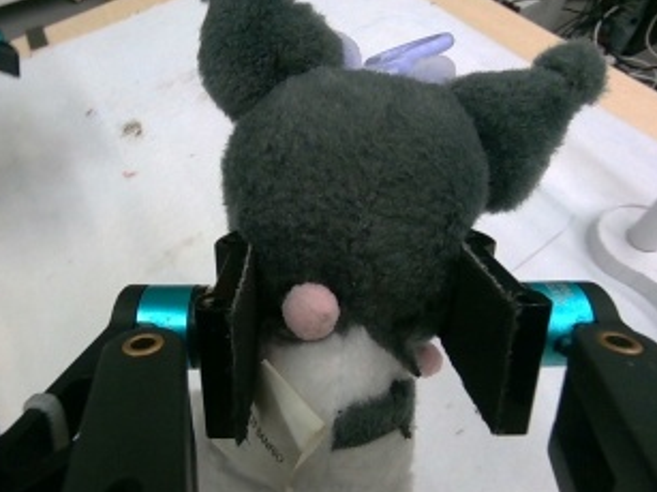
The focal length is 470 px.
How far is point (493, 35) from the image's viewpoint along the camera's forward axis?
17.85 inches

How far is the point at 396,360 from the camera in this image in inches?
3.58

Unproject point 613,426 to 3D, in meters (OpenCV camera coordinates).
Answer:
(0.035, 0.022, 0.059)

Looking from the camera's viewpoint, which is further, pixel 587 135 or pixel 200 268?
pixel 587 135

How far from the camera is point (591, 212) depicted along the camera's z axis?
13.52 inches

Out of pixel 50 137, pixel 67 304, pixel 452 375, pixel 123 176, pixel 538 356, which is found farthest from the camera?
pixel 50 137

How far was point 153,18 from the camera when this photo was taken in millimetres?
501

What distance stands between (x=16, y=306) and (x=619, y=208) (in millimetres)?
423

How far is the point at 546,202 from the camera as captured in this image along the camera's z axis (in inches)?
13.76

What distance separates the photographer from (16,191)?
36.9 centimetres

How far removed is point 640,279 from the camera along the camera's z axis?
30.4 centimetres

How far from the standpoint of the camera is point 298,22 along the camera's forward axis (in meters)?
0.087

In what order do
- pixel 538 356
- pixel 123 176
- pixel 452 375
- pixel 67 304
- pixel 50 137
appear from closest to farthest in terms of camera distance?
1. pixel 538 356
2. pixel 452 375
3. pixel 67 304
4. pixel 123 176
5. pixel 50 137

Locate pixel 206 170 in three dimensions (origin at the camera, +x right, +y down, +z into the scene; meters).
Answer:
(-0.100, -0.062, 0.374)

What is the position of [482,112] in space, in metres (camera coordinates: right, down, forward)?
(0.029, -0.025, 0.088)

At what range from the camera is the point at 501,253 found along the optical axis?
326mm

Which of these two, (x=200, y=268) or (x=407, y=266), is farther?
(x=200, y=268)

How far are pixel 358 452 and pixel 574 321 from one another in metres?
0.045

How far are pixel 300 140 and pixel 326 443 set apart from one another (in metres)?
0.055

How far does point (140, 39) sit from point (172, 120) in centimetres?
14.3

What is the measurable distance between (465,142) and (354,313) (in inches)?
1.40

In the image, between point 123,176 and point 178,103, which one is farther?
point 178,103

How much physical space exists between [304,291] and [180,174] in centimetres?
32.1
